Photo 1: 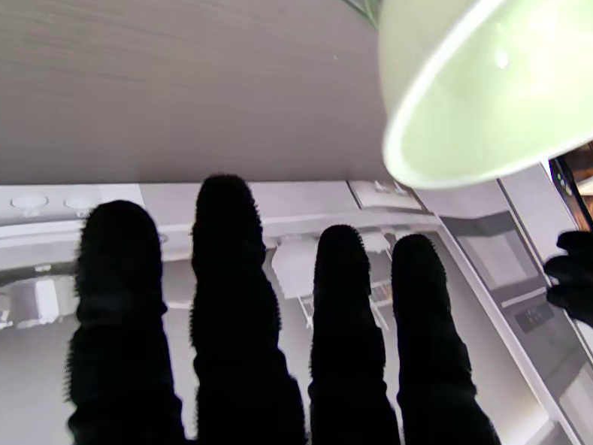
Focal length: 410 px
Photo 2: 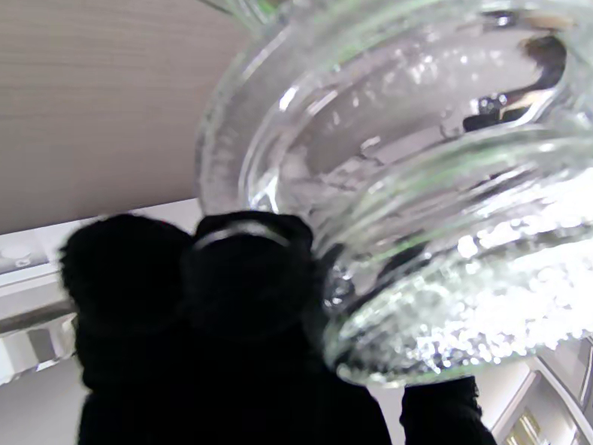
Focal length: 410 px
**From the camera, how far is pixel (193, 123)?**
Approximately 0.412 meters

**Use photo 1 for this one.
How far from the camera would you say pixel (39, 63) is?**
Approximately 0.287 meters

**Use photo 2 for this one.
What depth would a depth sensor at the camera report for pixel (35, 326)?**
Approximately 0.407 meters

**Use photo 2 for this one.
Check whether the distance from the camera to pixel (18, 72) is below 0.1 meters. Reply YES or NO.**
NO

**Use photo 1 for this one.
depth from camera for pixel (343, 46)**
Approximately 0.355 meters

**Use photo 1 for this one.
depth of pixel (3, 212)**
Approximately 0.418 meters

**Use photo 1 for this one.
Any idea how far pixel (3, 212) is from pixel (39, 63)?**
Approximately 0.198 meters

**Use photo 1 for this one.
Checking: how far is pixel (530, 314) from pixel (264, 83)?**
Approximately 0.791 meters

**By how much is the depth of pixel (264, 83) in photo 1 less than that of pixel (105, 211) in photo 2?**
0.120 meters

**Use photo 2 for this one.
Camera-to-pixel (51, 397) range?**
Approximately 0.377 meters

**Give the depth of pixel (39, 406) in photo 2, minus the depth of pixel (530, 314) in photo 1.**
-0.486 meters

